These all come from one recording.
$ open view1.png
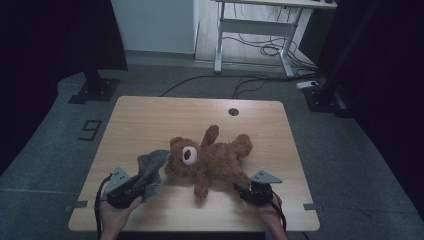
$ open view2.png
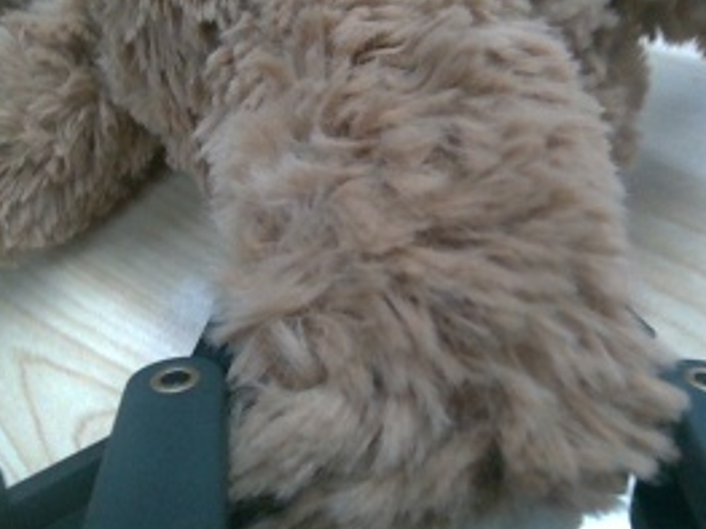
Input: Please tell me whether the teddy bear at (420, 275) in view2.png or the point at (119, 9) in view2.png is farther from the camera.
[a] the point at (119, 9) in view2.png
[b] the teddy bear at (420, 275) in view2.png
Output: a
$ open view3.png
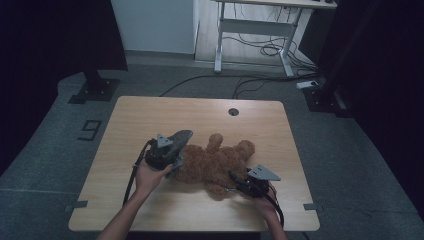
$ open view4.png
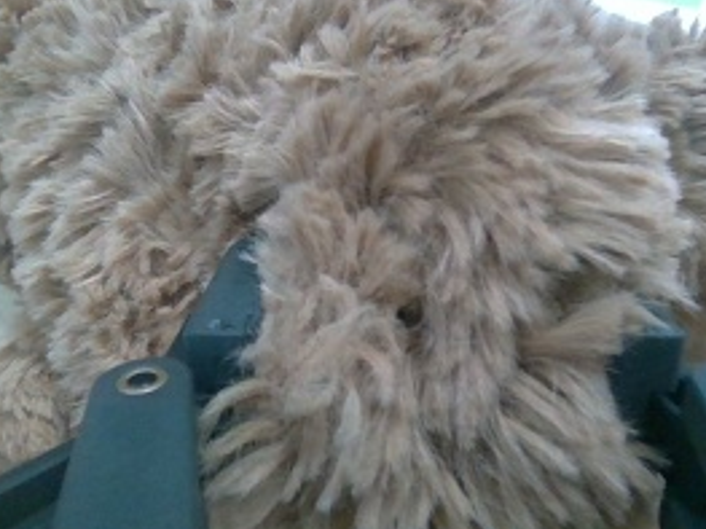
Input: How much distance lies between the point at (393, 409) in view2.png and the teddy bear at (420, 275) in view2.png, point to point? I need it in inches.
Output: 0.6 inches
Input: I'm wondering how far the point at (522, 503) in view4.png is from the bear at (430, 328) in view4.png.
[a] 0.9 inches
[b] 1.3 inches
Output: a
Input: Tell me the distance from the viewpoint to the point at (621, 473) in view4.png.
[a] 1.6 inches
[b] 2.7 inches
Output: b
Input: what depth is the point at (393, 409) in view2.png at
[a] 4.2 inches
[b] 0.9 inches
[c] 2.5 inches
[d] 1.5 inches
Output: c
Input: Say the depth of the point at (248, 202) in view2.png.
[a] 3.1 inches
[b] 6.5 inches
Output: a
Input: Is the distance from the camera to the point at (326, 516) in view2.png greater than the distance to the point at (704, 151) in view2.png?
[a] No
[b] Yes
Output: a
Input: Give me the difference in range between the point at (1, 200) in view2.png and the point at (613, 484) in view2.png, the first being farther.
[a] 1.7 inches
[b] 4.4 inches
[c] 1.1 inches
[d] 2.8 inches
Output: d
